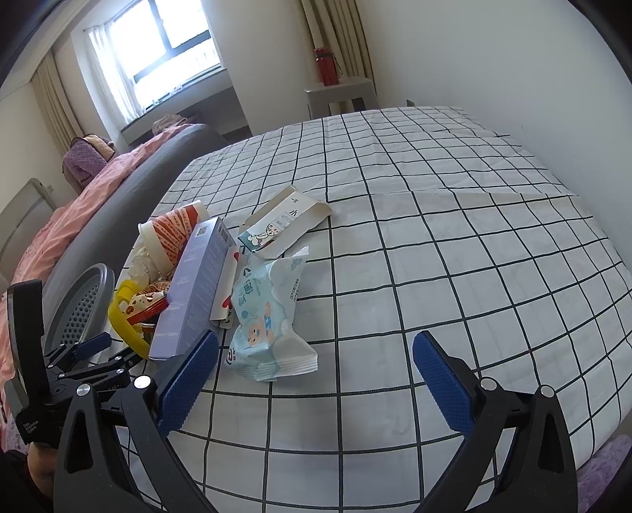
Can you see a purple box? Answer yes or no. yes
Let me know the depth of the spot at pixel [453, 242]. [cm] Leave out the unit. 19.3
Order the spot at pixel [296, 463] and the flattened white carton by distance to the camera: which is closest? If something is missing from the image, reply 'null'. spot at pixel [296, 463]
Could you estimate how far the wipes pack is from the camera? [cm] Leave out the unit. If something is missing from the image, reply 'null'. 14.9
